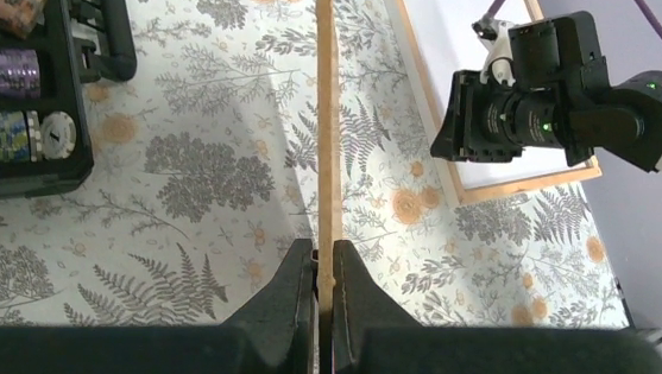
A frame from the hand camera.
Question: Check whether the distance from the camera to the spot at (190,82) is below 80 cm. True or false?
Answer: True

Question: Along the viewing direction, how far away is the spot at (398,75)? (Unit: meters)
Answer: Around 0.679 m

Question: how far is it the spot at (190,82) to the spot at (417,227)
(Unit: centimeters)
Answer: Around 30.9 cm

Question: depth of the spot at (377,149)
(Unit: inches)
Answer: Around 24.5 in

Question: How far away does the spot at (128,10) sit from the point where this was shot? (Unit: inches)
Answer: Around 20.2 in

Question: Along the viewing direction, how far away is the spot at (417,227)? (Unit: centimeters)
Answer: Around 62.0 cm

